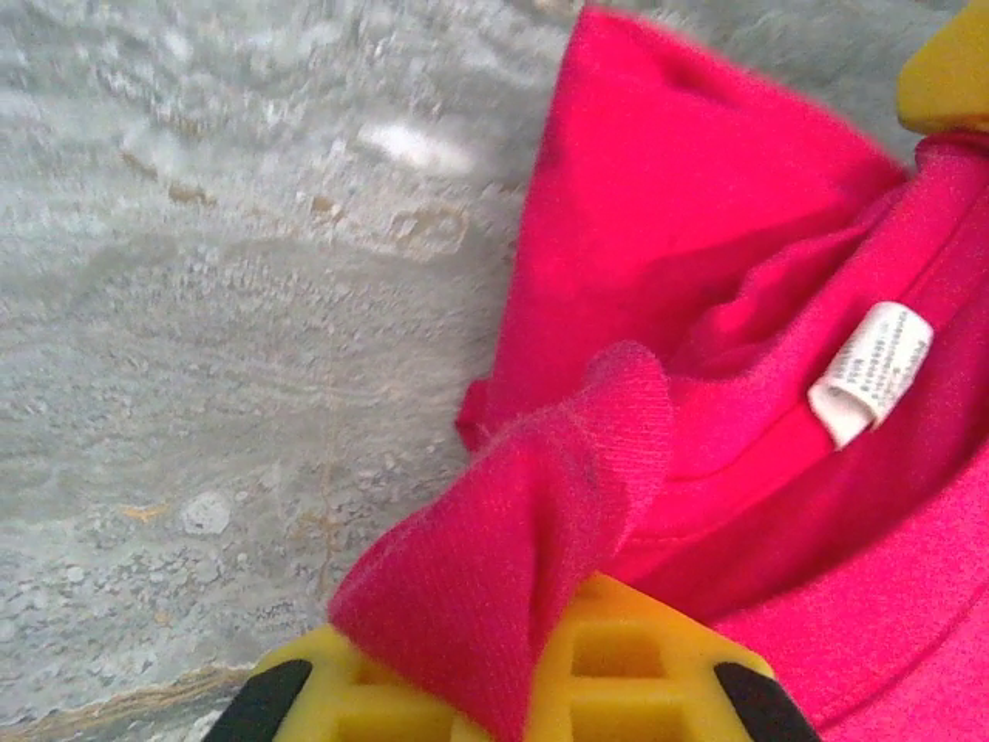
estimated width of the small white label (millimeters): 14
sensor-to-red cloth distance (millimeters): 148
